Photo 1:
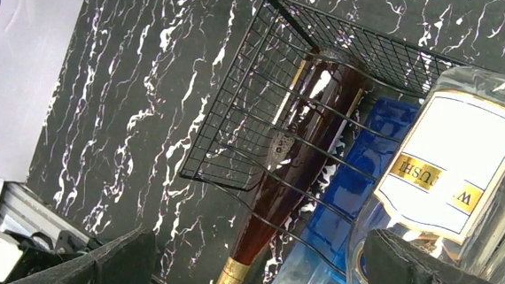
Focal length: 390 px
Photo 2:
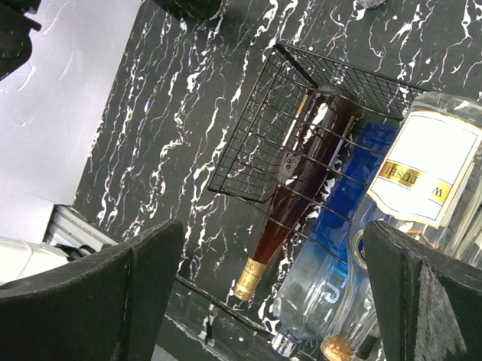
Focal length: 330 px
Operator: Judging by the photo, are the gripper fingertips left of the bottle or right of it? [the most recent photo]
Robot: Left.
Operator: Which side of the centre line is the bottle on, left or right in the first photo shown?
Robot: Right.
